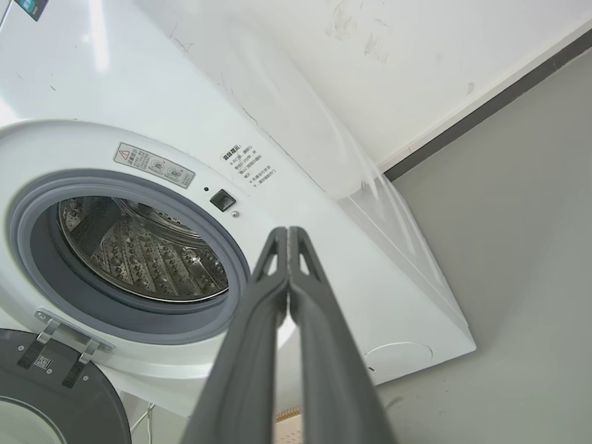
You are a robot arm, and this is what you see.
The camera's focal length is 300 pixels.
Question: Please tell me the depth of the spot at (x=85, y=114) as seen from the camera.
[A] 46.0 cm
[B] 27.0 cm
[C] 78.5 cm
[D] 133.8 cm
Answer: B

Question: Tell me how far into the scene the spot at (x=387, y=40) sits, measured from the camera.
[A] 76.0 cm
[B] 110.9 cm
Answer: A

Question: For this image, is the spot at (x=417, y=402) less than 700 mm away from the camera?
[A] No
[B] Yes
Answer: B

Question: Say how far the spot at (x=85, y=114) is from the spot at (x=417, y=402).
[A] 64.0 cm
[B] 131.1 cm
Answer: A

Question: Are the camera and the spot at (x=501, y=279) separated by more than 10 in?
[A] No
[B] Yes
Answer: B

